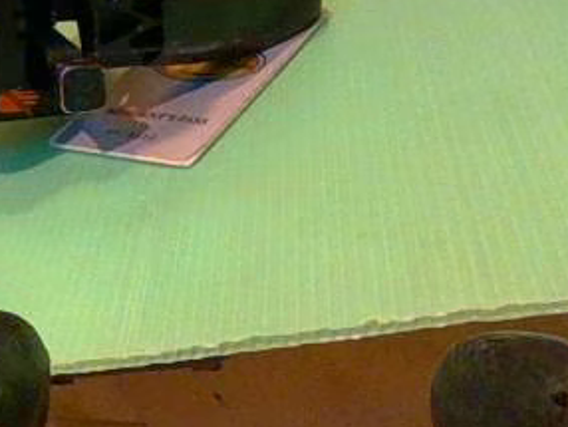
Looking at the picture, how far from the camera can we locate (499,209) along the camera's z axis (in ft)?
0.556

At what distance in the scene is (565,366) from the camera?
0.279 ft

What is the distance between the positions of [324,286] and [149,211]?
0.185 feet

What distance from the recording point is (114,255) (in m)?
0.189

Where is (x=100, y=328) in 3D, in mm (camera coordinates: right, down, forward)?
(-40, 25, 170)

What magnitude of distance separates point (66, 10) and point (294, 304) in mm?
107

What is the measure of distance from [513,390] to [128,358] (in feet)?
0.304

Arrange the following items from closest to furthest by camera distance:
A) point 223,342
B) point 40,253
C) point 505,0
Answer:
point 223,342 → point 40,253 → point 505,0

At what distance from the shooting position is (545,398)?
83 mm

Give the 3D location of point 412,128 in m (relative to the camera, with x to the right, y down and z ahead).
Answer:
(0.030, -0.020, 0.200)

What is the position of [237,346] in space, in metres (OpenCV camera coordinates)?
(-0.010, 0.027, 0.158)

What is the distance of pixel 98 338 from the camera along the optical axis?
0.551 ft

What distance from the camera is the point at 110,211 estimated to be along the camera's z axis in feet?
0.666

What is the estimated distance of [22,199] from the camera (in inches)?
8.59

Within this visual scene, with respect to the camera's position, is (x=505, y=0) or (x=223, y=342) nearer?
(x=223, y=342)

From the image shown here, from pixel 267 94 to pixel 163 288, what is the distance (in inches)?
3.00

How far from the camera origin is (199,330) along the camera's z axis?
0.162 meters

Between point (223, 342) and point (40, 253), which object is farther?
point (40, 253)

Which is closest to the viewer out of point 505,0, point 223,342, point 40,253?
point 223,342

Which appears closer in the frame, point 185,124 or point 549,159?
point 549,159

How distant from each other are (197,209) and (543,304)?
0.275 feet

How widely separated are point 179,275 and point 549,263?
0.075 m

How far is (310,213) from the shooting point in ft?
0.603
